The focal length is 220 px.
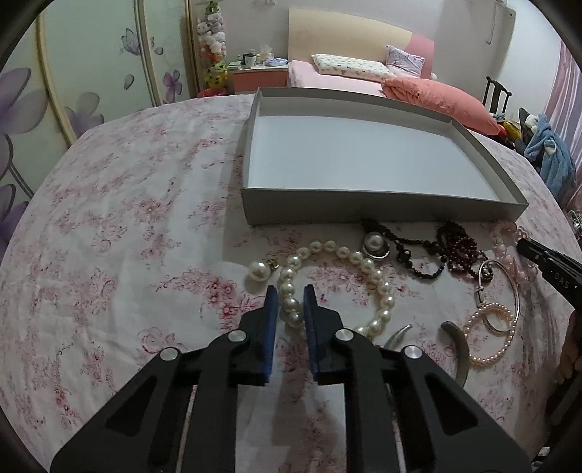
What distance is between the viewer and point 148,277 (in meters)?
0.128

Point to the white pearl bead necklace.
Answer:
(367, 267)

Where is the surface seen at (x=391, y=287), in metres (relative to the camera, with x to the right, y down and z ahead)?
(0.065, 0.033, 0.132)

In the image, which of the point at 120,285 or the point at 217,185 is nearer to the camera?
the point at 120,285

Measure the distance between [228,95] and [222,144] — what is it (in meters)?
1.873

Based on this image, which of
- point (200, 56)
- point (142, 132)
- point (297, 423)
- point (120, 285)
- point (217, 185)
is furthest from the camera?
point (200, 56)

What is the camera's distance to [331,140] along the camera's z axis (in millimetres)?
226

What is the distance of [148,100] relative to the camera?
3.282ft

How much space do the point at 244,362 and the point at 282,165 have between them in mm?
168

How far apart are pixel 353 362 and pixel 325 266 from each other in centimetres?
8.2

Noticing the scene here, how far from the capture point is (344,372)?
0.208ft

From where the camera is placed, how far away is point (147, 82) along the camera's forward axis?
3.017 ft

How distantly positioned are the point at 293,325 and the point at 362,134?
0.229 meters

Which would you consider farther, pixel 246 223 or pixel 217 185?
pixel 217 185

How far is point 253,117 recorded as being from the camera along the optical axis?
20.5 centimetres

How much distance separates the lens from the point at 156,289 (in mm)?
124

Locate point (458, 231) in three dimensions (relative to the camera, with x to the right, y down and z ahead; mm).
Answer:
(146, -5, 154)

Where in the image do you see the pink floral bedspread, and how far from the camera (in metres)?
(119, 233), 0.148 metres

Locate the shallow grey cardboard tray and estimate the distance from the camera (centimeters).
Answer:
(363, 207), 14.4 centimeters

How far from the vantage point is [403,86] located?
97.2 centimetres
